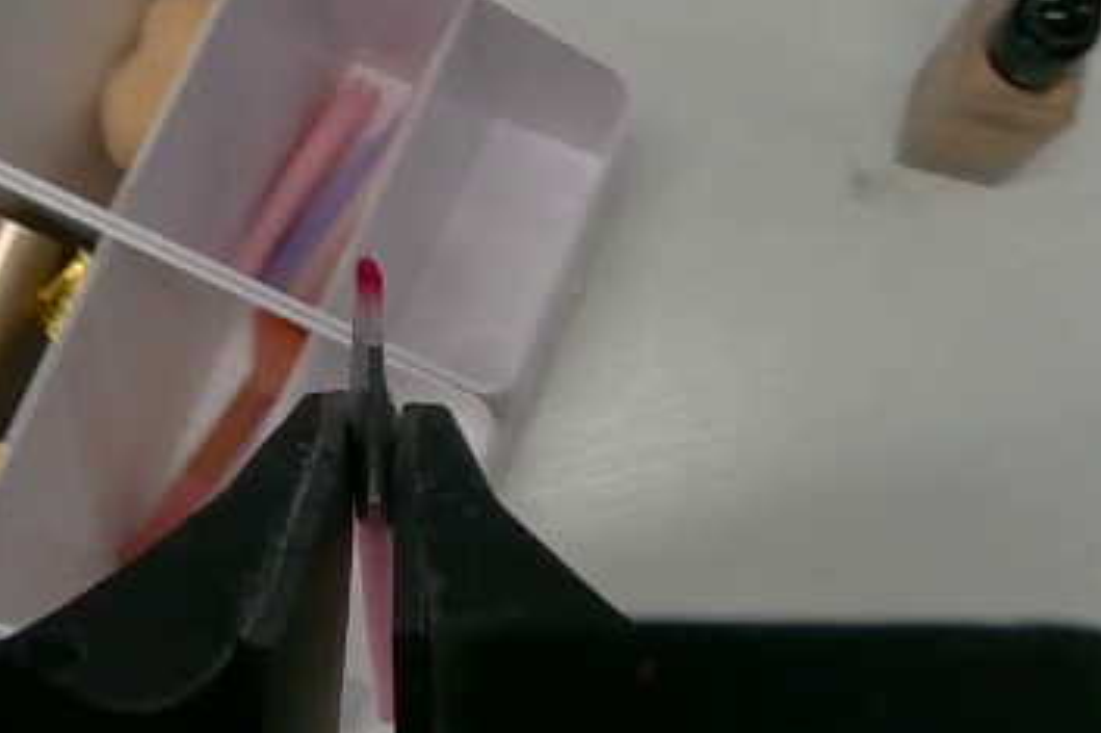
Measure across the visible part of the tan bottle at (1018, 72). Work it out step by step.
Real size ≈ 3.9 cm
Edges: (937, 49), (1081, 91)
Size in the image = √((1081 - 937)² + (91 - 49)²) = 150 px
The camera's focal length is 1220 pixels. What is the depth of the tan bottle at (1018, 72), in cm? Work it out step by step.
Depth = focal length · real size / size in the image = 1220 · 3.9 / 150 = 31.7 cm
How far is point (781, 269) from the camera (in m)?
0.38
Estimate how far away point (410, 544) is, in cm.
9.9
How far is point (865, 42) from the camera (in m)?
0.39
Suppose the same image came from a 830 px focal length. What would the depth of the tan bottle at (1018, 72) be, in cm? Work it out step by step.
Depth = focal length · real size / size in the image = 830 · 3.9 / 150 = 21.6 cm
